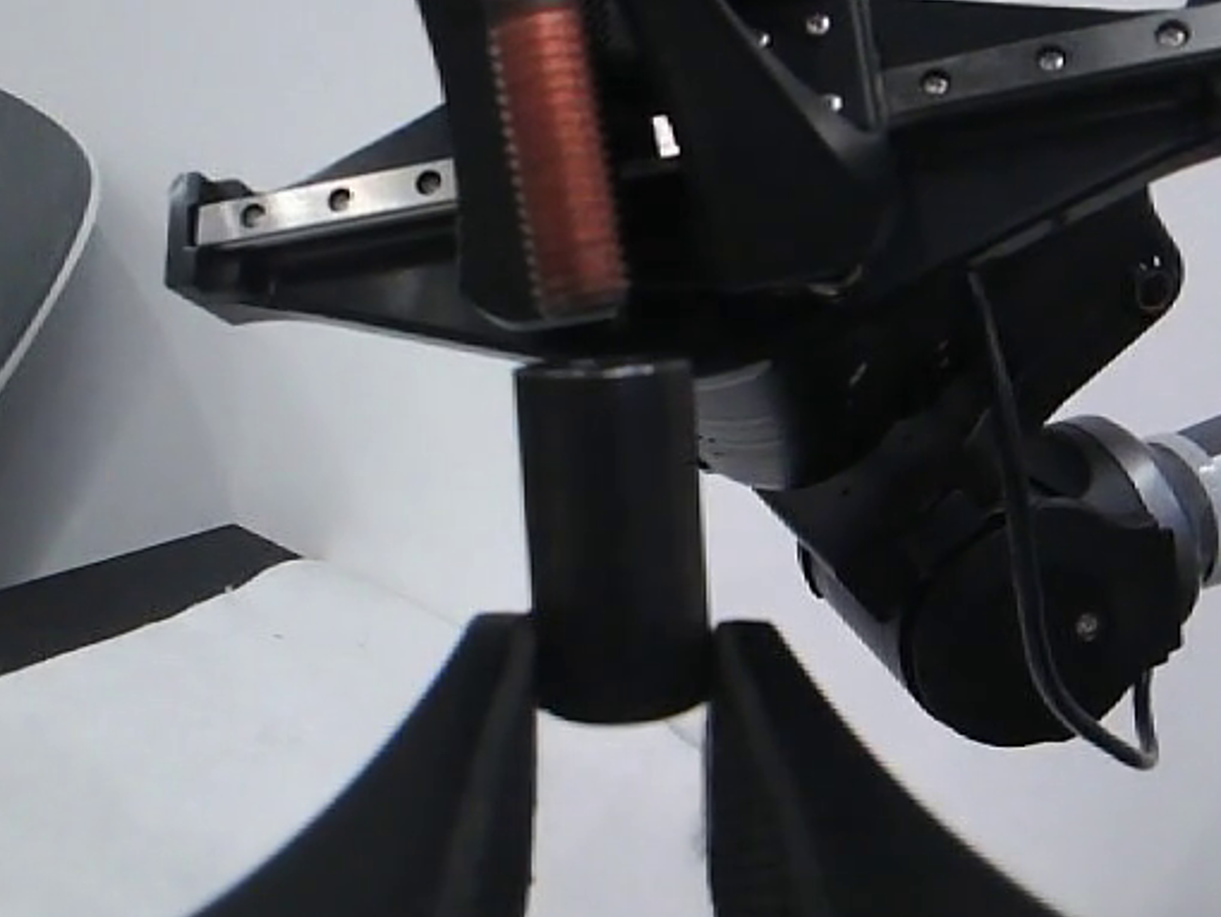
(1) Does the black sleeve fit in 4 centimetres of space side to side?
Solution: Yes
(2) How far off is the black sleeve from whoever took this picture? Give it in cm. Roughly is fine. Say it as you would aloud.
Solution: Eleven centimetres
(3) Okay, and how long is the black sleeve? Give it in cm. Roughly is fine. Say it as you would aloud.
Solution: Three centimetres
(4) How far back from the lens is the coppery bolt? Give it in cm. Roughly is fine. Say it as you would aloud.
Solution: Eleven centimetres
